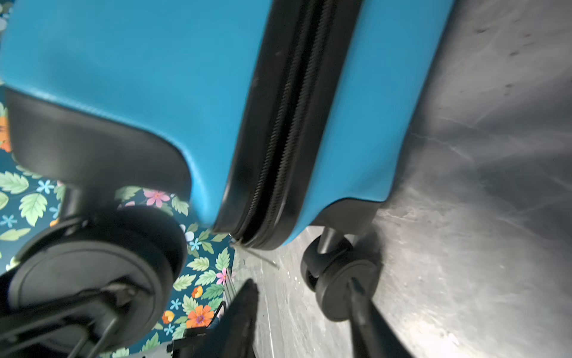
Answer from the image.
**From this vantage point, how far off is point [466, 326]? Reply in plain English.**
Depth: 4.8 in.

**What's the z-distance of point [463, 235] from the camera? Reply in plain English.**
Looks like 5.1 in.

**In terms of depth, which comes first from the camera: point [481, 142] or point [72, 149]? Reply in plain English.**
That would be point [72, 149].

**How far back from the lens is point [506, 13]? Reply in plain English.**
Somewhere near 4.9 in.

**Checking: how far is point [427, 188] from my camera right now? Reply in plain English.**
It's roughly 6.0 in from the lens.

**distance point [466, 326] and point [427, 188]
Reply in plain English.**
About 3.3 in, straight-line.

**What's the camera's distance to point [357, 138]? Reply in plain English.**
4.8 in, roughly.

